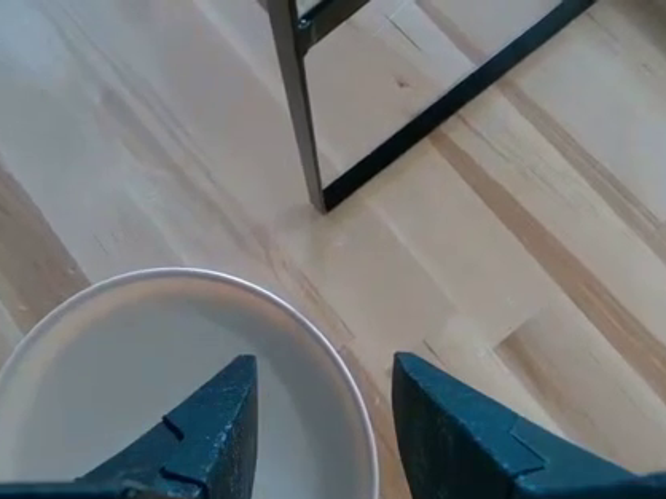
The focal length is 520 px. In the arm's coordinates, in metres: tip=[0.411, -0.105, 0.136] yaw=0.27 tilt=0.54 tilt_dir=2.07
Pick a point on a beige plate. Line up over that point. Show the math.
Beige plate: at (144, 335)
Spot straight below the gripper: (342, 376)
Offset right in the picture ≈ -0.098 m
Offset up in the picture ≈ 0.021 m
Picture right, in the arm's axes = (cos(yaw), sin(yaw)) = (cos(0.27), sin(0.27)) = (0.964, 0.267)
Picture up, in the arm's axes = (-sin(yaw), cos(yaw)) = (-0.267, 0.964)
Move = offset right · picture right + offset up · picture up = -0.098 · (0.964, 0.267) + 0.021 · (-0.267, 0.964) = (-0.100, -0.006) m
New position = tip + move = (0.411, -0.105) + (-0.100, -0.006) = (0.311, -0.111) m
Length of the move = √((-0.100)² + (-0.006)²) = 0.100 m
Lined up already (within 0.02 m)? 0.100 ≥ 0.02, so no
